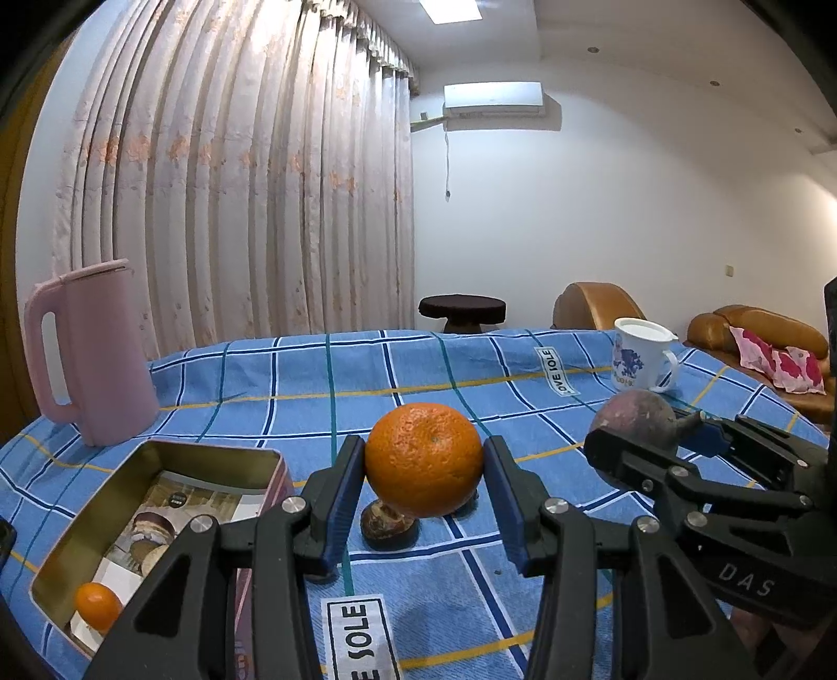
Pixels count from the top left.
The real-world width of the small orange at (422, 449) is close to 4 cm.
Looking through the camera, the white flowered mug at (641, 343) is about 37 cm away.
